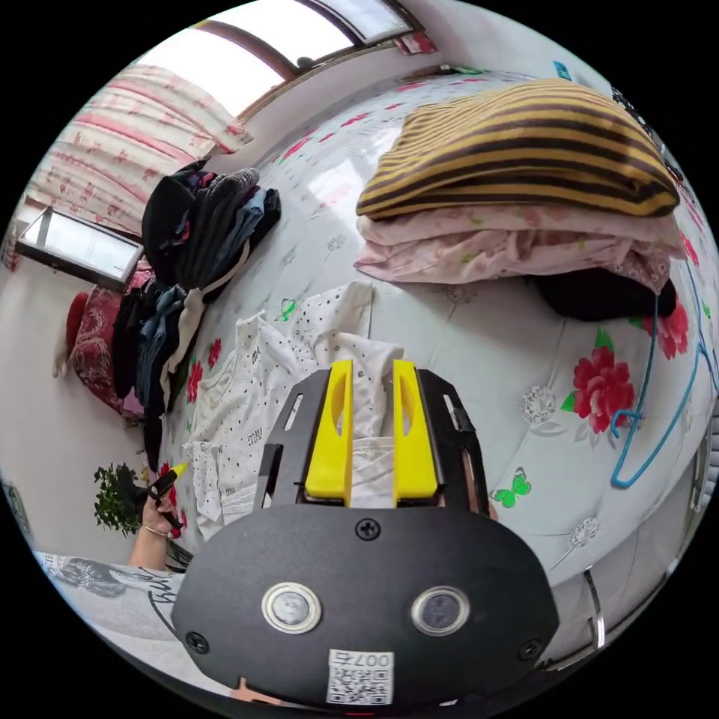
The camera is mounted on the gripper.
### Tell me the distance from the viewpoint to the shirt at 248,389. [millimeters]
389 mm.

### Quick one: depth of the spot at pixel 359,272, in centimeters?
31.1 cm.

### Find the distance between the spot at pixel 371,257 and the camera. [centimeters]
28.9 cm.

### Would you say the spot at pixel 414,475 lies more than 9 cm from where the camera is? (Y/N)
N.

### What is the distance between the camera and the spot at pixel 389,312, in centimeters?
27.0 cm.

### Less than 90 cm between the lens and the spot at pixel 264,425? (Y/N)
Y.

